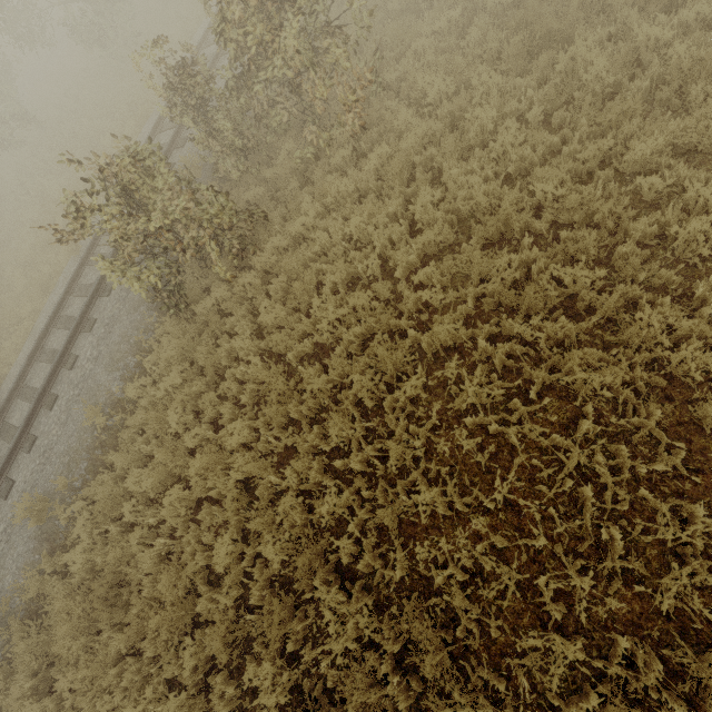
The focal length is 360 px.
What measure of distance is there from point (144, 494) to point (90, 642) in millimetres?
2514

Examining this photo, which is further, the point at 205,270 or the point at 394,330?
the point at 205,270

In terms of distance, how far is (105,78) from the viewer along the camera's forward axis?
1803cm

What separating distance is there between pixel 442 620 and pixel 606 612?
5.79 feet

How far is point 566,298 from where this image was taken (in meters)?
5.21

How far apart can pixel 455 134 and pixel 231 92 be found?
5276mm

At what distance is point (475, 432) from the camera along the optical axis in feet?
16.6

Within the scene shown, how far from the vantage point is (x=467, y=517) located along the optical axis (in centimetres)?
472

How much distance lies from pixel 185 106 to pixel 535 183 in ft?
25.2

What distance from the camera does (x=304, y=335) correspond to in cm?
699

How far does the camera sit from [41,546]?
7.44m

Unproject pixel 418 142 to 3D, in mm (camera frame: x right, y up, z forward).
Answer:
(1247, 4226, 7062)

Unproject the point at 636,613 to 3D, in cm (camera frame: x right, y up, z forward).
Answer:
(296, -271, 375)

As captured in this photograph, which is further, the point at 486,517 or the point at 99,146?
the point at 99,146

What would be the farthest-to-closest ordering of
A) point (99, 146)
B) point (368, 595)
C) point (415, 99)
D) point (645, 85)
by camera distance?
1. point (99, 146)
2. point (415, 99)
3. point (645, 85)
4. point (368, 595)

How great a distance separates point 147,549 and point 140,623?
1127mm

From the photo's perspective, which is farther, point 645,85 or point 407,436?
point 645,85

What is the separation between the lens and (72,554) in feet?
23.1

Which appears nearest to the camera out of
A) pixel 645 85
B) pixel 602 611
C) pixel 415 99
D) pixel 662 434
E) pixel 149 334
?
pixel 602 611

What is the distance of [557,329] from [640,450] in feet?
5.65

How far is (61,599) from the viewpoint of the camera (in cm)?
646

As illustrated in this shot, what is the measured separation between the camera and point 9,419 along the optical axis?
9336 millimetres

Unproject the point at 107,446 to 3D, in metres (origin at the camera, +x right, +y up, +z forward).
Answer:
(-5.63, -2.05, 8.05)
